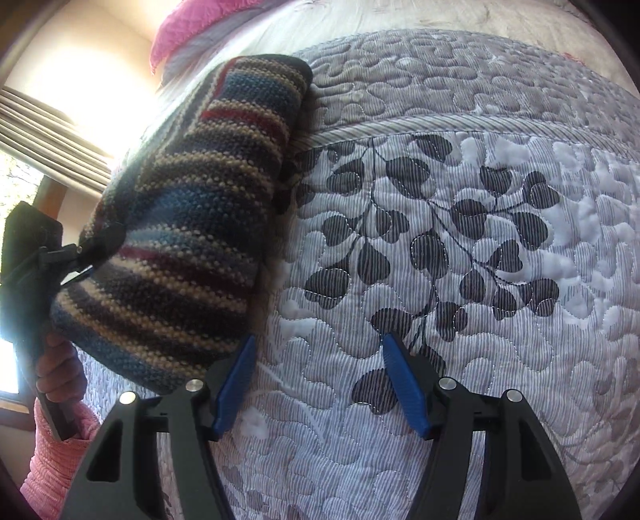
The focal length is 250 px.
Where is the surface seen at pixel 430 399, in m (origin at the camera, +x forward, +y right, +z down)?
(0.071, 0.038, 0.044)

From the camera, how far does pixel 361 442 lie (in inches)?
4.34

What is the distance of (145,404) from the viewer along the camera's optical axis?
64 millimetres

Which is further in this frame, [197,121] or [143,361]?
[197,121]

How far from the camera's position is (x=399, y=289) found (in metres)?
0.125

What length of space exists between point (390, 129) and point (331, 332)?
5.46 inches

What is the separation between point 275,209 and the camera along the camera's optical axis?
0.177 m

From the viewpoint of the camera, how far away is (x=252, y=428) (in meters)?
0.138

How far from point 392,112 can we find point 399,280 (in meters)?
0.123

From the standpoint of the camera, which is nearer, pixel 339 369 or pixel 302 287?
pixel 339 369

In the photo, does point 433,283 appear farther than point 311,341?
No

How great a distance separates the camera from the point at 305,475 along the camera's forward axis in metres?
0.115

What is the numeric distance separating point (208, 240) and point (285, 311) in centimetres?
6.3

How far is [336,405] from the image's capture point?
12.3 centimetres

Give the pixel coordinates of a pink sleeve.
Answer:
(50,468)

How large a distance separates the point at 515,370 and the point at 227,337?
6.22 inches

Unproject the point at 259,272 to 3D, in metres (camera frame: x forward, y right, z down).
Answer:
(0.168, -0.042, -0.001)

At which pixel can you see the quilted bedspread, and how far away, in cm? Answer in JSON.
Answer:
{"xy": [440, 240], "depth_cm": 12.1}

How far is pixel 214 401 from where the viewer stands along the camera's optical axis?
71mm
